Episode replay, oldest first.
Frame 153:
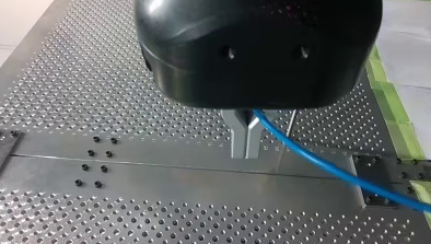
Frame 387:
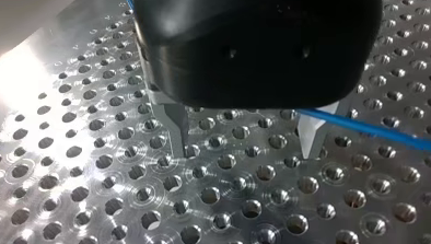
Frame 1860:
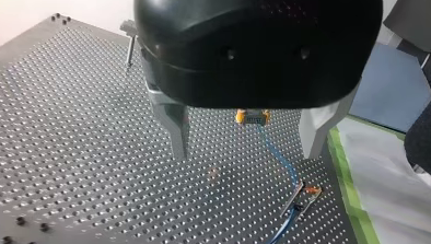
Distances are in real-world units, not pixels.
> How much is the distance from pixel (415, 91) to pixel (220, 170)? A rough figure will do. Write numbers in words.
Forty inches.
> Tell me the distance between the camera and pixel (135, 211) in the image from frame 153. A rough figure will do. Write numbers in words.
Nineteen inches.
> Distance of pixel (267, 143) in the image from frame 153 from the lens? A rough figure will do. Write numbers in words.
Twenty-three inches.
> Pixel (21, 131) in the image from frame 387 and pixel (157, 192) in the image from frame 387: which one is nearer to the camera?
Pixel (157, 192) in the image from frame 387.
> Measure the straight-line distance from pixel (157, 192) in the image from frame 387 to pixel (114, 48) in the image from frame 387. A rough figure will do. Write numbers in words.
Five inches.
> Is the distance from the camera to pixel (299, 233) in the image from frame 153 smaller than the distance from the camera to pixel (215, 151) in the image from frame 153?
Yes.
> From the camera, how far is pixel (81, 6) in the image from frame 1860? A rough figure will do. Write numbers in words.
Forty-eight inches.
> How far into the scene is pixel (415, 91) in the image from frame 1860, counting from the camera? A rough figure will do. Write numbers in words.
Fifty inches.
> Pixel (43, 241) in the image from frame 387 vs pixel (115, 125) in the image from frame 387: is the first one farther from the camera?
No.
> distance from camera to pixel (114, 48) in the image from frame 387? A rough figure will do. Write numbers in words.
Ten inches.
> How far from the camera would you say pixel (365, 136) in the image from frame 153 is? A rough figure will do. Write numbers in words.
Twenty-four inches.
